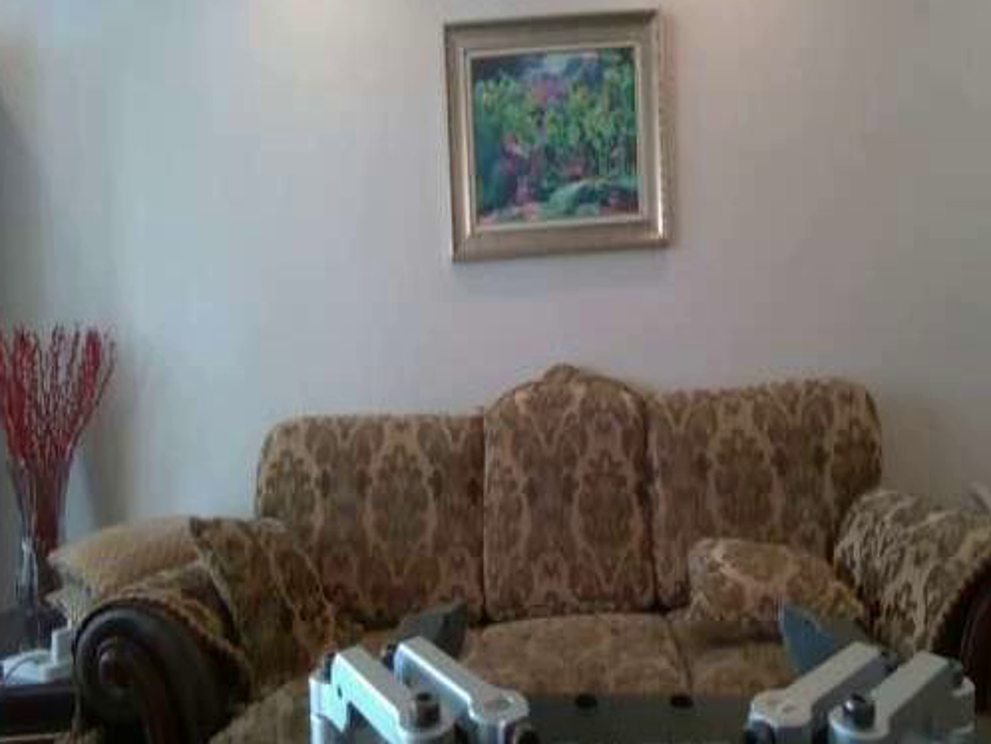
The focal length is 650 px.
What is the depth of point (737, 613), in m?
1.609
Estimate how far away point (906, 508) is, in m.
1.771
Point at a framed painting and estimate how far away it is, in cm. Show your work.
Pixel: (554, 98)
Opposite edges: (449, 140), (662, 130)
Size in pixels = √((662 − 449)² + (140 − 130)²) = 213 px
Real size ≈ 77.4 cm
Depth = focal length × real size / size in pixels = 650 × 77.4 / 213 = 236.2 cm
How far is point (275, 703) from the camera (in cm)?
150.1
